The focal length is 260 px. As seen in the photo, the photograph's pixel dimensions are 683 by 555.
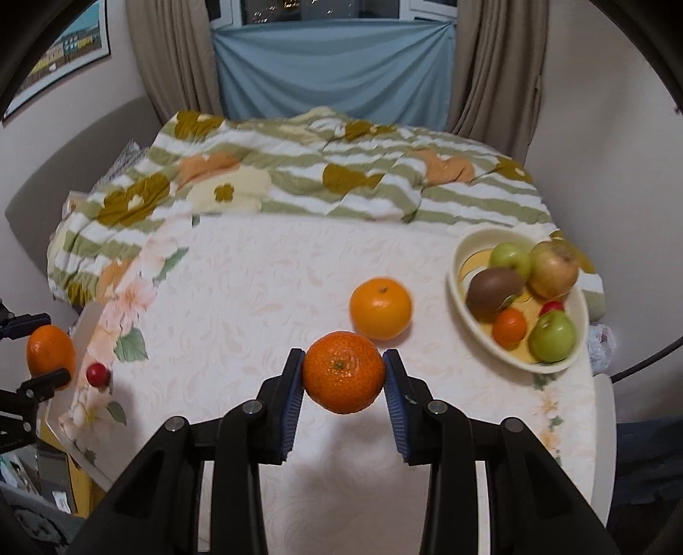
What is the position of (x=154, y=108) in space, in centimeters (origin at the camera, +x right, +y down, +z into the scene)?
(-114.7, -111.4, 97.9)

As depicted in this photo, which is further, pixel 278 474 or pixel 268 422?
pixel 278 474

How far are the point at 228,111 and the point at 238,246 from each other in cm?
150.8

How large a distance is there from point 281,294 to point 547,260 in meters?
0.305

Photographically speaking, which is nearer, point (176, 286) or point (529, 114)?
point (176, 286)

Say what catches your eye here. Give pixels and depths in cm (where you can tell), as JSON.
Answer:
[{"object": "cream bowl", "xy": [454, 270], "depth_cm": 25.7}, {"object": "small red fruit", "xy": [98, 375]}, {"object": "reddish apple", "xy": [553, 269], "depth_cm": 22.0}, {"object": "pale flowered tablecloth", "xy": [239, 299], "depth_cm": 27.8}, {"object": "small mandarin", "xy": [509, 327], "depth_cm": 21.4}, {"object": "striped floral blanket", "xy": [341, 184], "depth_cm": 68.1}]

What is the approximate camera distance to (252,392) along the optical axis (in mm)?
217

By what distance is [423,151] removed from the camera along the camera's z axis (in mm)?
788

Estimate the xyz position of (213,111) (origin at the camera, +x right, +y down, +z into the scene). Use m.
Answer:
(-0.742, -1.032, 1.104)

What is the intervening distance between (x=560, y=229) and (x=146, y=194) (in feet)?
5.346

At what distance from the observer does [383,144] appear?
885 millimetres

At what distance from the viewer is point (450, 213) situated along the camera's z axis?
66.6 cm

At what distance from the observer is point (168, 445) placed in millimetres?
51

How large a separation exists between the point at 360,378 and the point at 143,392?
26.0cm

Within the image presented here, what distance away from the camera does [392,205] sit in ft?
1.893

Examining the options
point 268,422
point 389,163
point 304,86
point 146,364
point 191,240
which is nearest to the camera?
point 268,422

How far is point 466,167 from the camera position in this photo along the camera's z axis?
764 millimetres

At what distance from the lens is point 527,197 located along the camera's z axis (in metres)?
0.689
